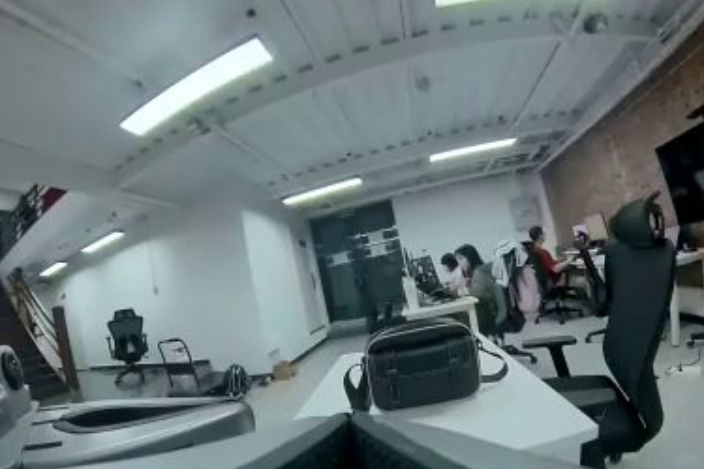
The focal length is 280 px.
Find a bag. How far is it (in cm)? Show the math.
Pixel: (425, 363)
Endpoints: (417, 322), (430, 404)
Size in pixels = √((430 − 417)² + (404 − 322)²) = 83 px
Real size ≈ 18.3 cm
Distance = focal length × real size ÷ size in pixels = 280 × 18.3 ÷ 83 = 61.7 cm
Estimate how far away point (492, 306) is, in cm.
236.0
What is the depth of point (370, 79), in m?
2.329
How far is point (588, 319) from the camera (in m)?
3.040
